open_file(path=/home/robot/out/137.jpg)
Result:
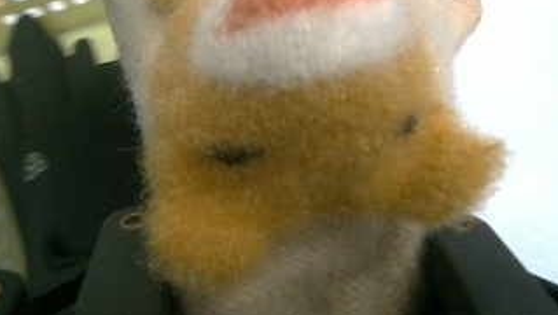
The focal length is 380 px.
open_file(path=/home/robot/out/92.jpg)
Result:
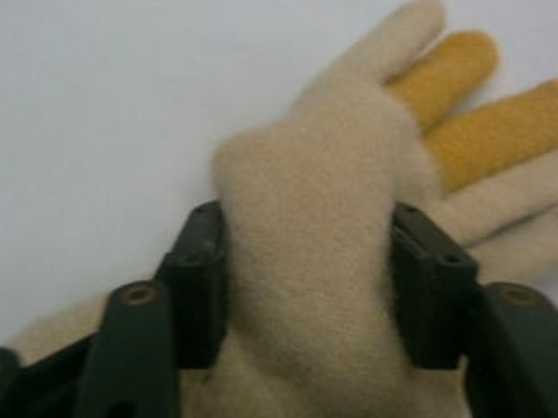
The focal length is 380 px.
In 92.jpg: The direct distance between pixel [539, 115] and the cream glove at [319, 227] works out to 82 mm.
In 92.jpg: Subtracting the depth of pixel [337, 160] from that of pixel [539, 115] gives 23 mm.
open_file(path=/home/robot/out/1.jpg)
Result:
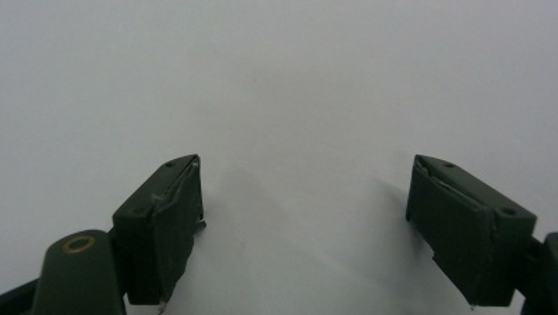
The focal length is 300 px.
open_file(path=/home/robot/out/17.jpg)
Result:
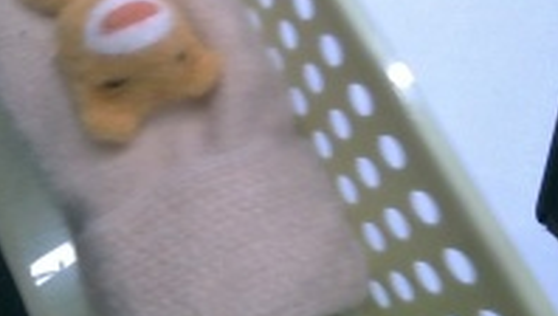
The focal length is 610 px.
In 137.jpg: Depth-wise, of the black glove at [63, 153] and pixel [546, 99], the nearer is the black glove at [63, 153].
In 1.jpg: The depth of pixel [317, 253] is 101 mm.
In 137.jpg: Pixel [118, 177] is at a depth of 197 mm.
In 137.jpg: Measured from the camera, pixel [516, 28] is 275 mm away.
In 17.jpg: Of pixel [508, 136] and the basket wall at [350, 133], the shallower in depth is the basket wall at [350, 133].
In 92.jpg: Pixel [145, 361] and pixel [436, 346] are 54 mm apart.
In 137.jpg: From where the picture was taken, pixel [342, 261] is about 63 mm away.
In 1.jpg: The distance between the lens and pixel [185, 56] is 145 mm.
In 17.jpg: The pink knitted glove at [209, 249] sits 161 mm from the camera.
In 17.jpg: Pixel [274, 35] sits 184 mm from the camera.
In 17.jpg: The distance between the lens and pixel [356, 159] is 169 mm.
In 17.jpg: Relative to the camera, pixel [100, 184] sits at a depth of 164 mm.
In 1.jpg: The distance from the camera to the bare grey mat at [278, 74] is 141 mm.
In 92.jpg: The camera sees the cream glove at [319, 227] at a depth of 86 mm.
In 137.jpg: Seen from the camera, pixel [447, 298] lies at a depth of 67 mm.
